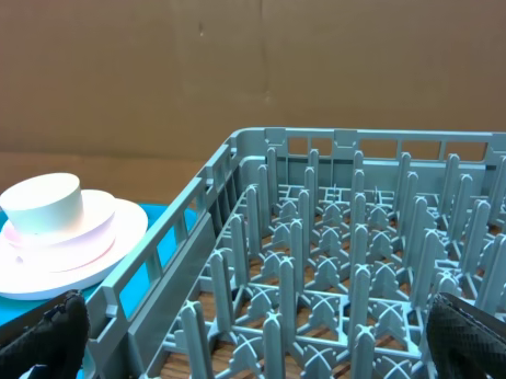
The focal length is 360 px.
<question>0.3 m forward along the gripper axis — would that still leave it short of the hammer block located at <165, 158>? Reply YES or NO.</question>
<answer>I can't see the hammer block here.</answer>
